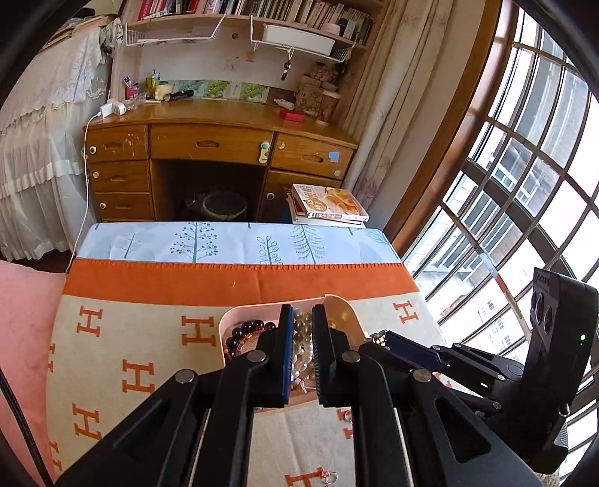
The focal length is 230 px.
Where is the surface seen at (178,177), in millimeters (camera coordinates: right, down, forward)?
(-638, -409, 1065)

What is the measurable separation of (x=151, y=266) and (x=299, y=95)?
1.15 m

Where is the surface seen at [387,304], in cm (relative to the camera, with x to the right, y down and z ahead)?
(16.1, 9.1, 38.6)

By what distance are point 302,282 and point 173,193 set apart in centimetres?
101.9

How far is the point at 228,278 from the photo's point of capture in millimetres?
342

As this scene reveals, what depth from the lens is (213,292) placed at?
1.044ft

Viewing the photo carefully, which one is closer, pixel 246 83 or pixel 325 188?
pixel 325 188

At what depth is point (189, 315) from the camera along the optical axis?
11.10 inches

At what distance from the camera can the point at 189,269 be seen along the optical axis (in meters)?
0.33

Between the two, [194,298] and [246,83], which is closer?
[194,298]

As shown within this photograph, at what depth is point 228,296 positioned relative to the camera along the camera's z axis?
32.1cm

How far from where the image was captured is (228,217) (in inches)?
42.94

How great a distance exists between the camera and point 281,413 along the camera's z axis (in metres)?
0.23

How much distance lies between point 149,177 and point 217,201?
0.42 metres

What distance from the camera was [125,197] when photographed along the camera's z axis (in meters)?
0.81

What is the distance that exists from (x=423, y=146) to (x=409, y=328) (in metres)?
0.69

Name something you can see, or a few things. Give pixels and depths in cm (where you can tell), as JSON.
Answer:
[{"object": "pearl necklace", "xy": [302, 337]}, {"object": "small ring", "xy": [330, 477]}, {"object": "blanket", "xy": [150, 337], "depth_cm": 24.2}, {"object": "pink tray", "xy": [240, 313], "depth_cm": 27.2}]
